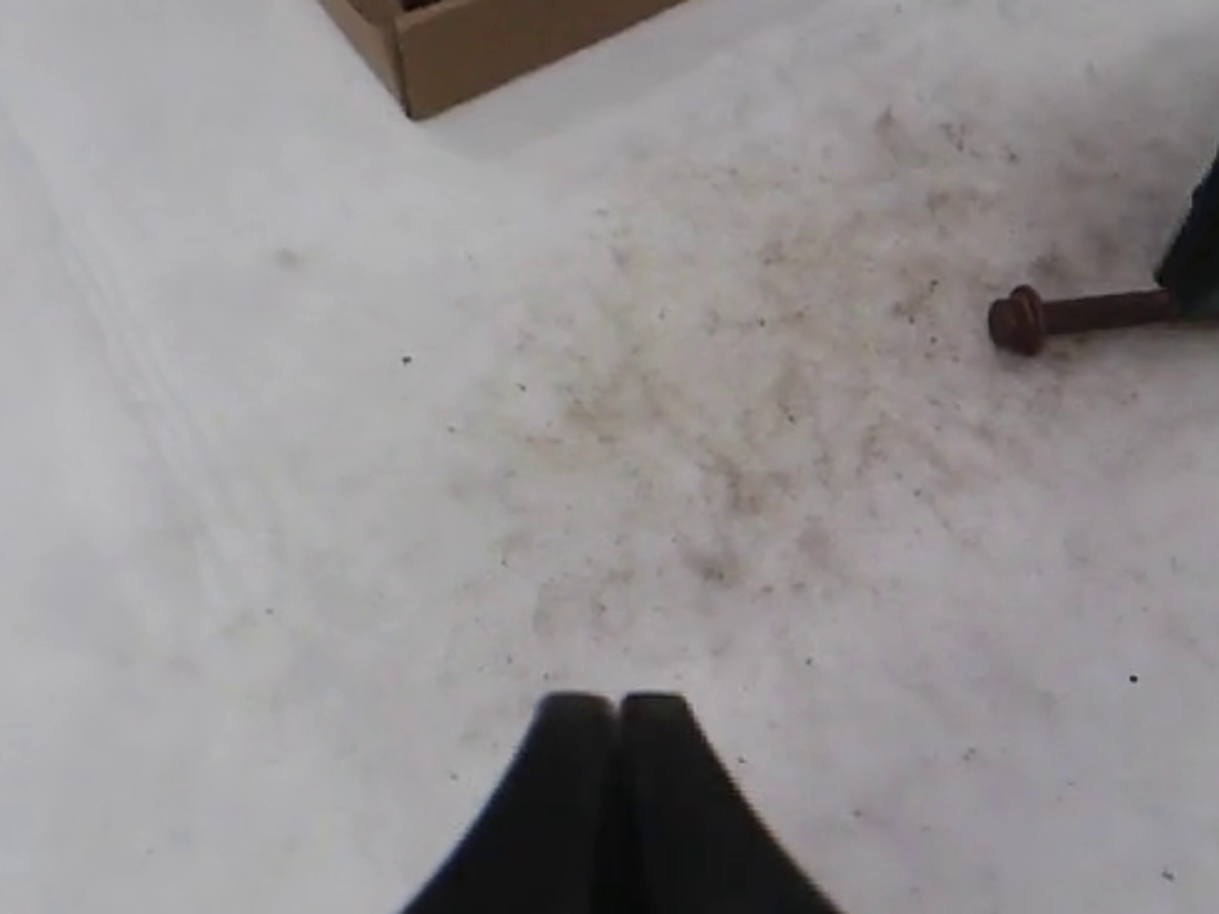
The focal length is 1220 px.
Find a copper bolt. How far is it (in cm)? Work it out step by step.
Pixel: (1024, 318)
Opposite edges: (989, 320), (1168, 320)
Size in pixels = 1168 - 989 = 179 px
Actual size ≈ 5.3 cm
Depth = focal length * actual size / size in pixels = 1220 * 5.3 / 179 = 36.1 cm
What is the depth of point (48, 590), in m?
0.32
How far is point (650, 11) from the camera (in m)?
0.43
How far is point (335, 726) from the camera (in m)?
0.30
